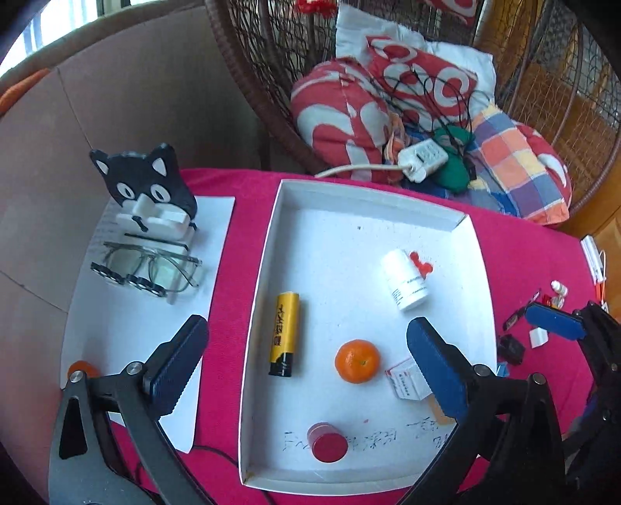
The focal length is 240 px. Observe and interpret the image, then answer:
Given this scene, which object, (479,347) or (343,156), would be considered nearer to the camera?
(479,347)

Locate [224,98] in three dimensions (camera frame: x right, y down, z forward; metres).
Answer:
(-0.248, -0.466, 0.575)

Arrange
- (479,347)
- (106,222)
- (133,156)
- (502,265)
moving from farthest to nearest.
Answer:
(502,265)
(106,222)
(479,347)
(133,156)

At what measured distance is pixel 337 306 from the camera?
237 millimetres

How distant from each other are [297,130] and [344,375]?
0.324 meters

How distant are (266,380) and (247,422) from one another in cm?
4.5

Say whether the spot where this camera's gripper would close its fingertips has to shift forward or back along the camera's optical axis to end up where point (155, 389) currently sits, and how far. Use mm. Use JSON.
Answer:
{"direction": "back", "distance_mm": 73}

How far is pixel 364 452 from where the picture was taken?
0.549 ft

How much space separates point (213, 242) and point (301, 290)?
0.369ft

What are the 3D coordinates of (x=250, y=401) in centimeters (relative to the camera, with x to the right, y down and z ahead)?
(-4.9, 12.5, 17.1)

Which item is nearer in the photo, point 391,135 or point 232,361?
point 232,361

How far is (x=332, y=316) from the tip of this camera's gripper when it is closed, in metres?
0.107

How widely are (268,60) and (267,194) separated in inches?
10.45

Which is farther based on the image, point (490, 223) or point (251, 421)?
point (490, 223)

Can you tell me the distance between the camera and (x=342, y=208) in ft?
0.934

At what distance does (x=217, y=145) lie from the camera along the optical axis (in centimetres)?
59.4

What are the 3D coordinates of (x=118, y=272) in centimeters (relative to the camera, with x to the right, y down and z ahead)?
(-21.4, 2.1, 20.8)

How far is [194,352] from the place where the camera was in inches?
3.50

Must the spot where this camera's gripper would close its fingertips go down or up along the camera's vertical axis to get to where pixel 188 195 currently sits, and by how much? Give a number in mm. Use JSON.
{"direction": "up", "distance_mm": 91}

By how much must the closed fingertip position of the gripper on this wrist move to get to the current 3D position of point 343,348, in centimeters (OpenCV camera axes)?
(3.1, 4.8, 6.7)

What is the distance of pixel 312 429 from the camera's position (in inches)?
6.73

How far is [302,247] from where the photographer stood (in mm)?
264

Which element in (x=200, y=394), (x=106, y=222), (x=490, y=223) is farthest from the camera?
(x=490, y=223)

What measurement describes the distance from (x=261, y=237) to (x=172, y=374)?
0.670 ft

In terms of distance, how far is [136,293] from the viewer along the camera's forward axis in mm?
215

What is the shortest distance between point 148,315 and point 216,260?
3.91 inches

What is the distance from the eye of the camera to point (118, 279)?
0.193 metres
